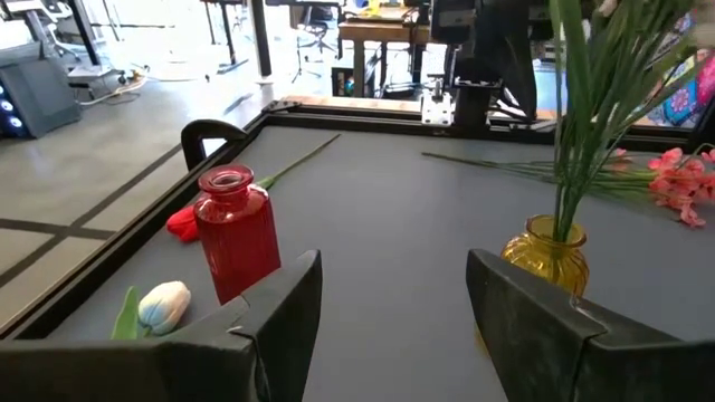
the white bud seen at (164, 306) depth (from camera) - 0.279 meters
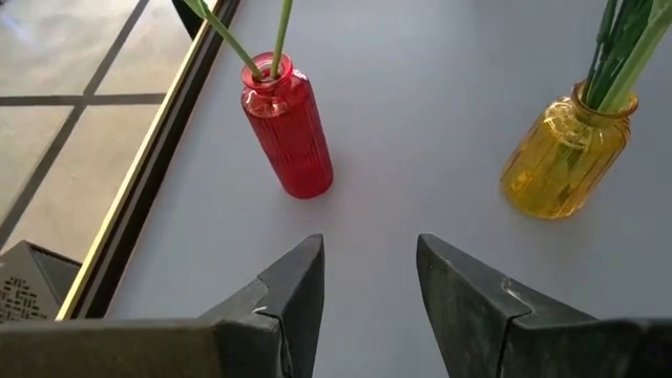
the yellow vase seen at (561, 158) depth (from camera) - 0.237 meters
